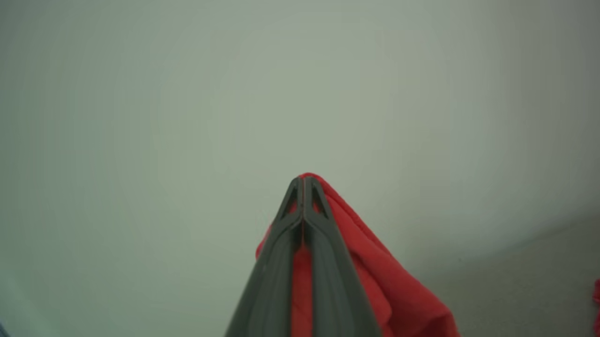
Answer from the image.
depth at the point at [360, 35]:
47 centimetres
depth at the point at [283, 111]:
48 centimetres
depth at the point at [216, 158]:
48 centimetres
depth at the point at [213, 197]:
49 centimetres
